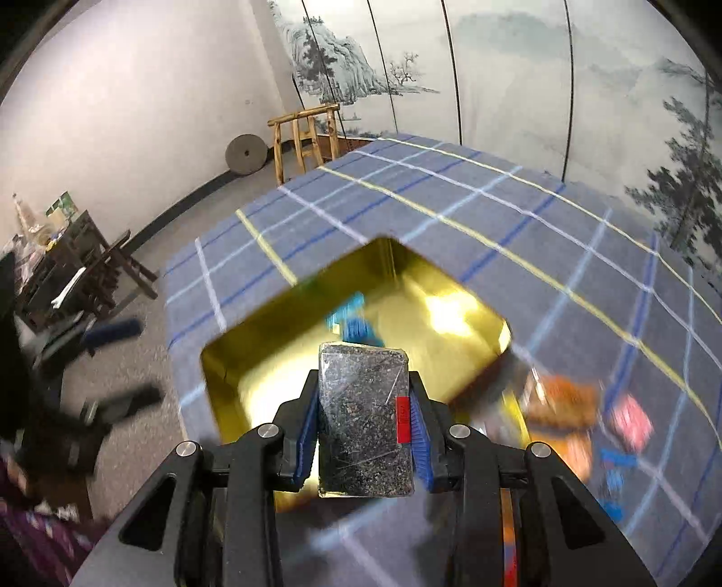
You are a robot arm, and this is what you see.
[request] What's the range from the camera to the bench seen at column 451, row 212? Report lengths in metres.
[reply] 0.380 m
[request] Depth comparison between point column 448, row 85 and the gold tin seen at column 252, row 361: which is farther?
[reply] Point column 448, row 85
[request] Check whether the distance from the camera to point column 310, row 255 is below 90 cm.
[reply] Yes
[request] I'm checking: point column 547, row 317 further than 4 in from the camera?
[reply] Yes
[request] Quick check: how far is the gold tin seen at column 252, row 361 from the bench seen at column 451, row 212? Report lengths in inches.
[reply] 13.1 in
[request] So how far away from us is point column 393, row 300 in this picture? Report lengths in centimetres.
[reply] 29.7 cm
